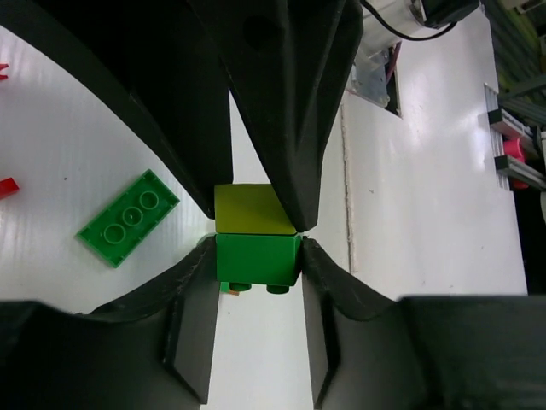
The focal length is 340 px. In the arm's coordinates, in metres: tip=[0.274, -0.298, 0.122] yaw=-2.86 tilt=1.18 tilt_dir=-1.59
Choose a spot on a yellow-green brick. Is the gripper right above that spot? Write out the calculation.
Yellow-green brick: at (247, 208)
Going straight down, the gripper lands at: (169, 259)
Offset right in the image ≈ -0.018 m (measured parallel to the ground, though from here the point appears right of the landing spot)
Offset up in the image ≈ 0.013 m
Image right, in the arm's axes = (cos(yaw), sin(yaw)) = (cos(-2.86), sin(-2.86)) = (-0.961, -0.278)
Image up, in the arm's axes = (-sin(yaw), cos(yaw)) = (0.278, -0.961)
Move = offset right · image right + offset up · image up = -0.018 · (-0.961, -0.278) + 0.013 · (0.278, -0.961) = (0.021, -0.007) m
Goal = tip + move = (0.274, -0.298) + (0.021, -0.007) = (0.295, -0.305) m
Length of the move = √(0.021² + (-0.007)²) = 0.022 m
Lined up (within 0.02 m)? 0.022 ≥ 0.02, so no
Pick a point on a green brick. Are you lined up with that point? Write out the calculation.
Green brick: at (116, 231)
Going straight down, the gripper lands at: (169, 259)
Offset right in the image ≈ -0.040 m
Offset up in the image ≈ 0.017 m
Image right, in the arm's axes = (cos(yaw), sin(yaw)) = (cos(-2.86), sin(-2.86)) = (-0.961, -0.278)
Image up, in the arm's axes = (-sin(yaw), cos(yaw)) = (0.278, -0.961)
Move = offset right · image right + offset up · image up = -0.040 · (-0.961, -0.278) + 0.017 · (0.278, -0.961) = (0.043, -0.005) m
Goal = tip + move = (0.274, -0.298) + (0.043, -0.005) = (0.317, -0.303) m
Length of the move = √(0.043² + (-0.005)²) = 0.043 m
Lined up (within 0.02 m)? 0.043 ≥ 0.02, so no
